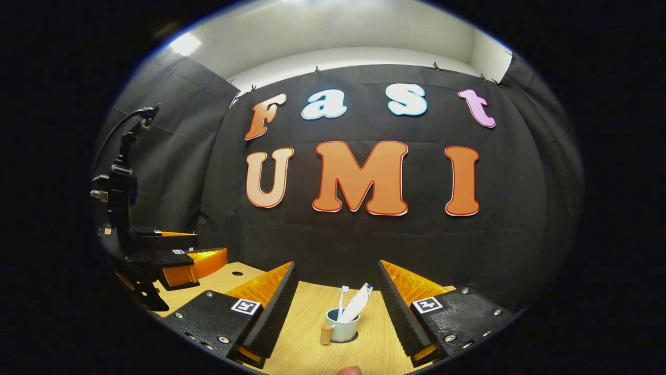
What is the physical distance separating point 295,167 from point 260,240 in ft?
1.39

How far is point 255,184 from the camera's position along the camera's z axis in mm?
754

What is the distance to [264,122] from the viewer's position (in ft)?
2.68

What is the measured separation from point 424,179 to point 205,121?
1234mm

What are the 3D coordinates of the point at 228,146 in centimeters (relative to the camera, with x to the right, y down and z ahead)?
(-64.4, -31.5, 82.1)

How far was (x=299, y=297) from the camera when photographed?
50.2 centimetres

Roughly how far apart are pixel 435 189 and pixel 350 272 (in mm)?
485

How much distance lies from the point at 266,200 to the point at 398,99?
804 mm

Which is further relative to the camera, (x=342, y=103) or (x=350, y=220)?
(x=342, y=103)

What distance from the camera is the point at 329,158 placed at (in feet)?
2.11

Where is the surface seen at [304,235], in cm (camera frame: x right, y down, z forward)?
(-12.6, 20.0, 65.1)

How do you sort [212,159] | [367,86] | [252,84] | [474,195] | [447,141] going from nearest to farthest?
[474,195] → [447,141] → [367,86] → [212,159] → [252,84]

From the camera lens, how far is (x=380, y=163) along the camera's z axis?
22.99 inches

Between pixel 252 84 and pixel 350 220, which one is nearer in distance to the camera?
pixel 350 220

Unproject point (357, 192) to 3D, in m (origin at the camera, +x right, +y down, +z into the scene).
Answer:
(0.082, 0.002, 0.592)

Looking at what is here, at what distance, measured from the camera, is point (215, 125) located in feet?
2.60

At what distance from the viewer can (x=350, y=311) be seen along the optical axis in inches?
10.86

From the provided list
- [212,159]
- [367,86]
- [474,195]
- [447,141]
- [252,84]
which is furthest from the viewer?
[252,84]

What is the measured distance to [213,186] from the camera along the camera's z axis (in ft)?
2.50

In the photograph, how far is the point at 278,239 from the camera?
0.69m

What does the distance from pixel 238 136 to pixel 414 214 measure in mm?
1044

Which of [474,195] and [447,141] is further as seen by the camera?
[447,141]

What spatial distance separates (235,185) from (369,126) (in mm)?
751
